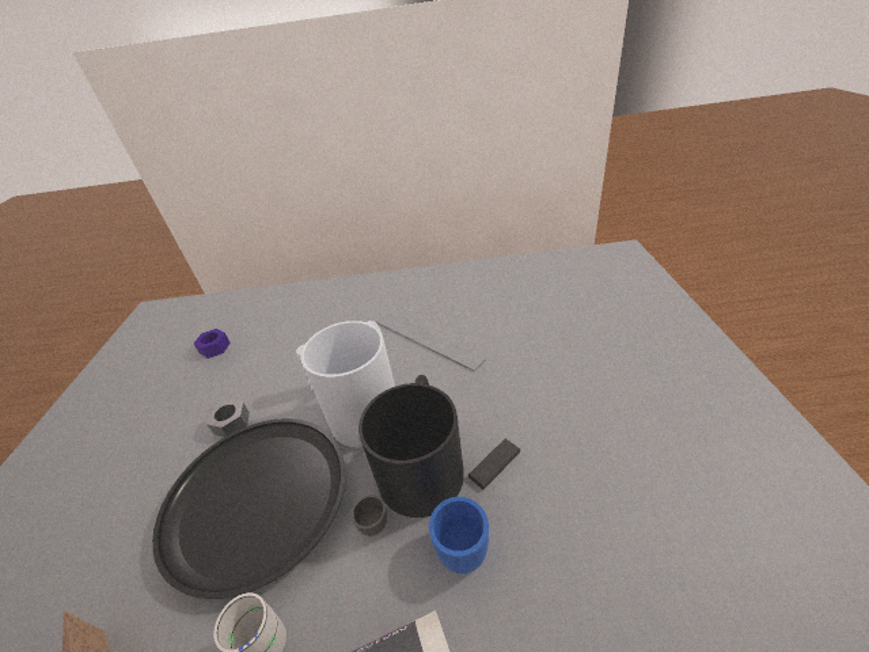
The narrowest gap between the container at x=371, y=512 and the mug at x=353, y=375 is 2.7 inches.
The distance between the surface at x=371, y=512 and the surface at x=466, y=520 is 3.6 inches.
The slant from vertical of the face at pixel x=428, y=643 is 72°.
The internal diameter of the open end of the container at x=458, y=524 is 1.6 inches.
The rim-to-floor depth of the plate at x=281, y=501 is 0.4 inches.
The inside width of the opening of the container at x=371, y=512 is 1.1 inches.
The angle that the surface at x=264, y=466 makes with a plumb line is 90°.
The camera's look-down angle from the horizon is 39°.
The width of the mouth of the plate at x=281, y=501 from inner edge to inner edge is 6.8 inches.
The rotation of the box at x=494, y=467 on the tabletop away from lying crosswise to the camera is 43°.
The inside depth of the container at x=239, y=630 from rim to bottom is 1.8 inches.
